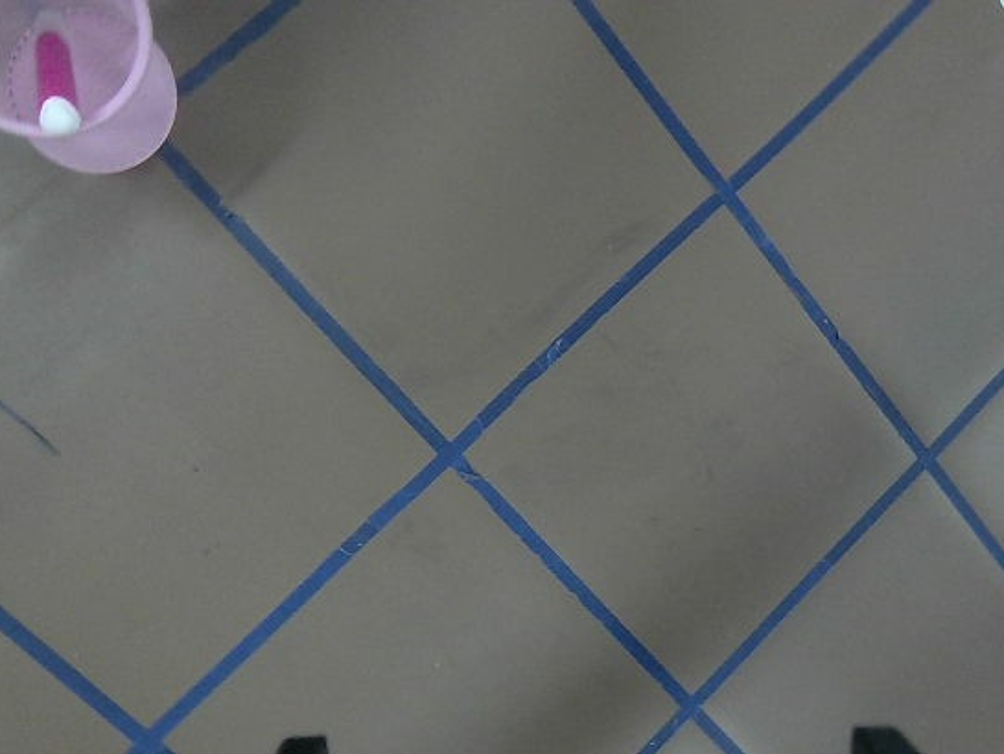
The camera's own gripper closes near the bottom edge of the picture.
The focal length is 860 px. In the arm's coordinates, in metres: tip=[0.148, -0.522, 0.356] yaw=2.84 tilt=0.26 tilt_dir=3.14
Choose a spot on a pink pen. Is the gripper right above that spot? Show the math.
Pink pen: at (61, 118)
Spot straight below the gripper: (396, 519)
Offset right in the picture ≈ -0.144 m
Offset up in the picture ≈ 0.187 m
Picture right, in the arm's axes = (cos(yaw), sin(yaw)) = (cos(2.84), sin(2.84)) = (-0.955, 0.297)
Picture up, in the arm's axes = (-sin(yaw), cos(yaw)) = (-0.297, -0.955)
Move = offset right × picture right + offset up × picture up = -0.144 × (-0.955, 0.297) + 0.187 × (-0.297, -0.955) = (0.082, -0.221) m
Goal = tip + move = (0.148, -0.522) + (0.082, -0.221) = (0.230, -0.743) m
Length of the move = √(0.082² + (-0.221)²) = 0.236 m
Lined up (within 0.02 m)? 0.236 ≥ 0.02, so no
